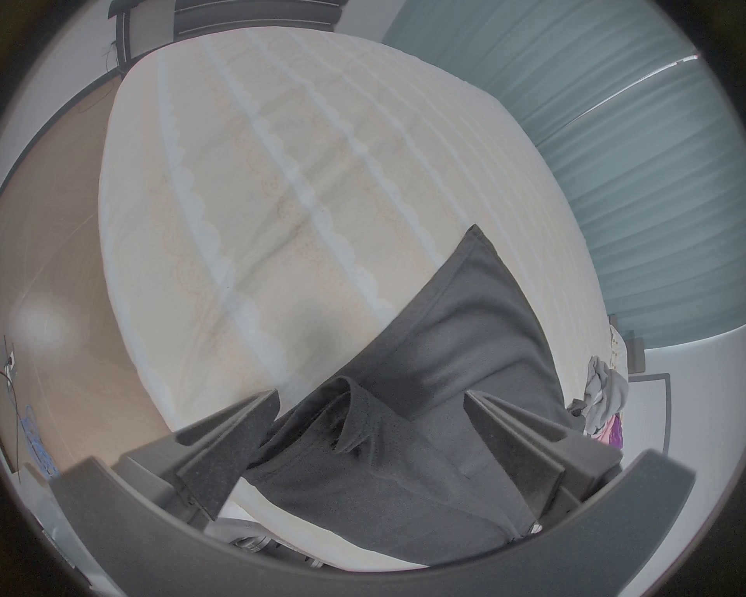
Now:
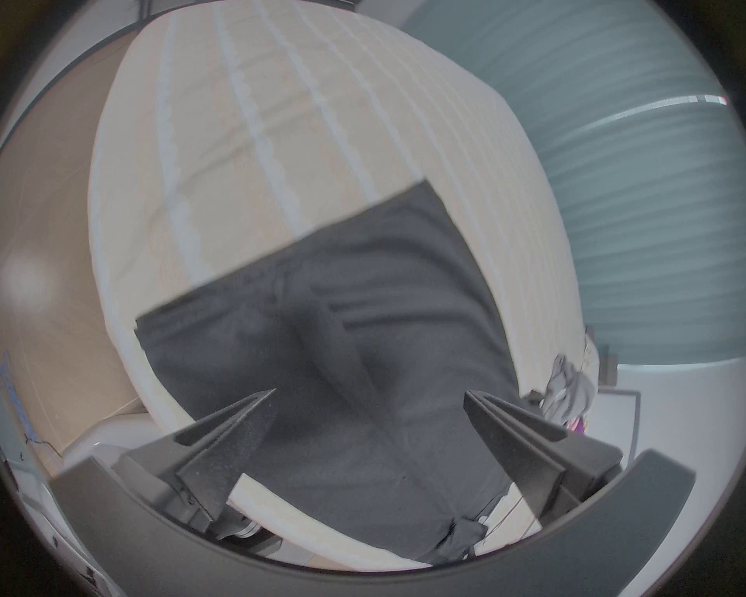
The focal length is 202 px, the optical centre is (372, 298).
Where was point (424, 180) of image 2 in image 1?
[473, 225]
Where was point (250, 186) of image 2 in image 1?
[322, 273]
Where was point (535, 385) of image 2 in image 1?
[575, 394]
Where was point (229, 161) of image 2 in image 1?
[288, 243]
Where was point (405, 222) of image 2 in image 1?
[469, 281]
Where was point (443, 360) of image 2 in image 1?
[509, 401]
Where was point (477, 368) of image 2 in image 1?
[533, 398]
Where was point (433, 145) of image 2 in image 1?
[469, 182]
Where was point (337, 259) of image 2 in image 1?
[422, 338]
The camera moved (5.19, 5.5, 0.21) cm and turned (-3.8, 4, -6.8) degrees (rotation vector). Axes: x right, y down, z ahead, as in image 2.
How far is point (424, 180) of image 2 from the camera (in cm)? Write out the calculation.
In image 1: (473, 225)
Lens distortion: too large to triangulate
Depth ≈ 21.5 cm
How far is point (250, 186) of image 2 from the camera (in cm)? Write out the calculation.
In image 1: (322, 273)
Lens distortion: too large to triangulate
Depth ≈ 12.6 cm
